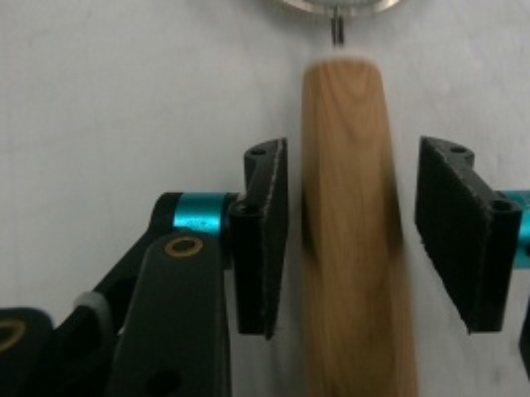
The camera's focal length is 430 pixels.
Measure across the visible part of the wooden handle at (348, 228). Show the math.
True span ≈ 2.0 cm
Endpoints: (304, 231), (399, 226)
Span in pixels = √((399 - 304)² + (231 - 226)²) = 95 px
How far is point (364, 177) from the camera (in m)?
0.093
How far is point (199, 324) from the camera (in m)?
0.049
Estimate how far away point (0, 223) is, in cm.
11.1
